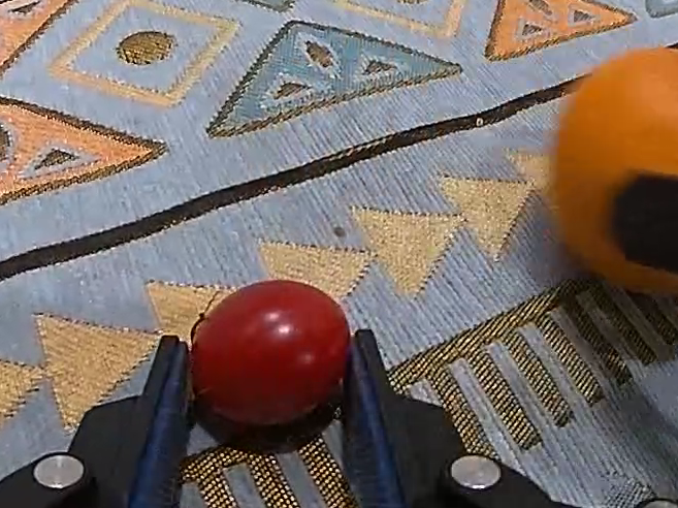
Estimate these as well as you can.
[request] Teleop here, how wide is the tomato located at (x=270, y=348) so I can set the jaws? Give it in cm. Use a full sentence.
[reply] From the image, the width of the tomato located at (x=270, y=348) is estimated at 2.8 cm.
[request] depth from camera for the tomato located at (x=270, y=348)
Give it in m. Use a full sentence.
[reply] Looking through the camera, the tomato located at (x=270, y=348) is about 0.109 m away.
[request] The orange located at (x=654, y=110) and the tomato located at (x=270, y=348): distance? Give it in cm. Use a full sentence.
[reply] The orange located at (x=654, y=110) and the tomato located at (x=270, y=348) sit about 9.1 cm from each other.
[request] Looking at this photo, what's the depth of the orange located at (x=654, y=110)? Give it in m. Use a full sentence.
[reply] Relative to the camera, the orange located at (x=654, y=110) sits at a depth of 0.113 m.
